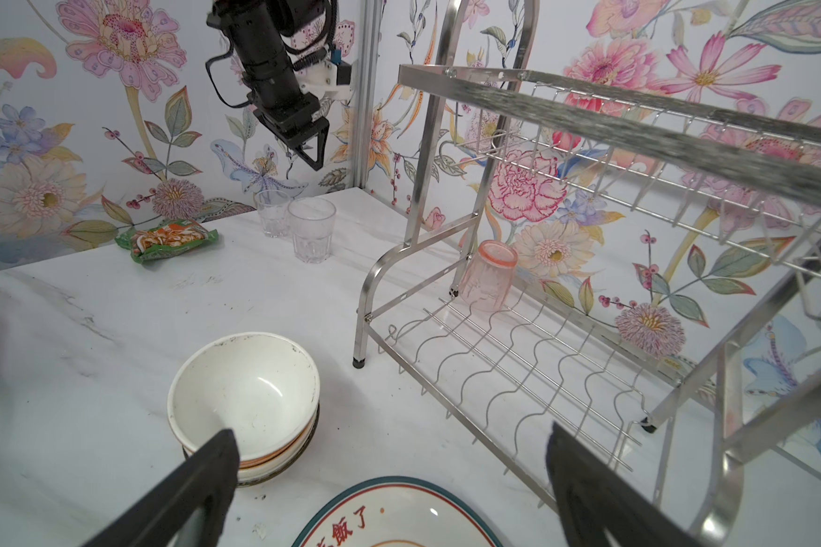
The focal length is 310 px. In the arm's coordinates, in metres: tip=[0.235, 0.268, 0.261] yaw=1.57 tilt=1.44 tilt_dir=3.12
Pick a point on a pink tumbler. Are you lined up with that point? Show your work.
Pink tumbler: pixel (487, 275)
Where the gripper would land if lowered straight down: below the image
Error right in the image ≈ 0.164 m
Error up in the image ≈ 0.307 m
Image right, in the arm's axes = (cos(yaw), sin(yaw)) = (cos(1.57), sin(1.57)) = (0.001, 1.000)
Image up, in the arm's axes = (-sin(yaw), cos(yaw)) = (-1.000, 0.001)
Move = error right * image right + error up * image up = 0.164 * (0.001, 1.000) + 0.307 * (-1.000, 0.001) = (-0.307, 0.164) m
New position = tip + move = (0.235, 0.268) + (-0.307, 0.164) = (-0.072, 0.432) m
Distance to move = sqrt((-0.307)^2 + 0.164^2) = 0.348 m
Lined up (within 0.02 m)? 0.348 >= 0.02, so no
